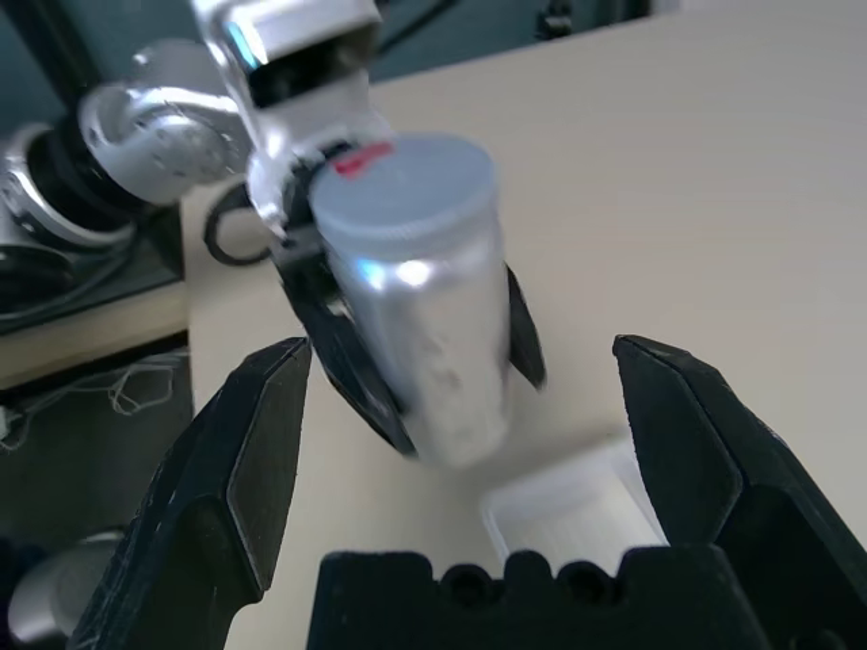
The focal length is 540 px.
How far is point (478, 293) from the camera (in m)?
0.158
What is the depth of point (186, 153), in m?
0.255
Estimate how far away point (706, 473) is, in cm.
8.4
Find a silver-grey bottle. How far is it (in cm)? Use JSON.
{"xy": [404, 206], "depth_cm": 14.1}
